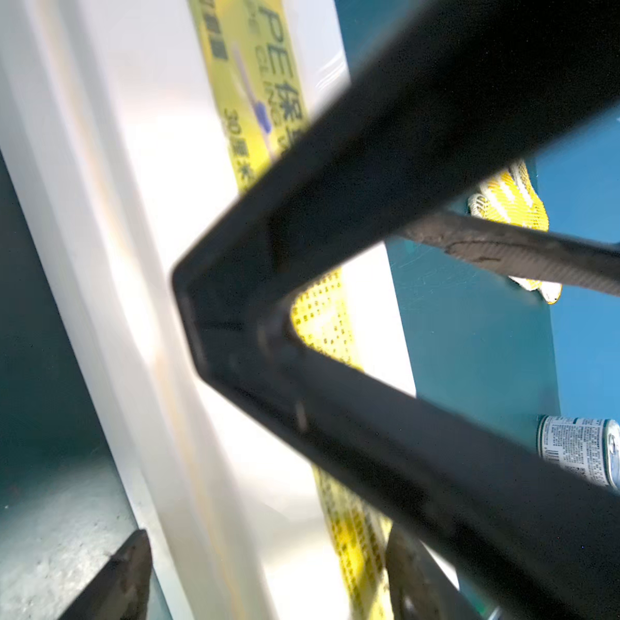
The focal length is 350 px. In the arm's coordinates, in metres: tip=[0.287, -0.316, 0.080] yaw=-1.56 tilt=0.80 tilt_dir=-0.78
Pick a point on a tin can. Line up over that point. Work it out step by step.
Tin can: pixel (581, 444)
Spot straight below the gripper: (268, 523)
Error right in the image ≈ 0.444 m
Error up in the image ≈ -0.055 m (measured parallel to the ground, though from here the point appears above the landing spot)
Image right, in the arm's axes = (cos(yaw), sin(yaw)) = (cos(-1.56), sin(-1.56)) = (0.011, -1.000)
Image up, in the arm's axes = (-sin(yaw), cos(yaw)) = (1.000, 0.011)
Move = error right × image right + error up × image up = 0.444 × (0.011, -1.000) + (-0.055) × (1.000, 0.011) = (-0.050, -0.445) m
Goal = tip + move = (0.287, -0.316) + (-0.050, -0.445) = (0.237, -0.761) m
Length of the move = √((-0.050)² + (-0.445)²) = 0.448 m
Already lined up (within 0.02 m)? 0.448 ≥ 0.02, so no
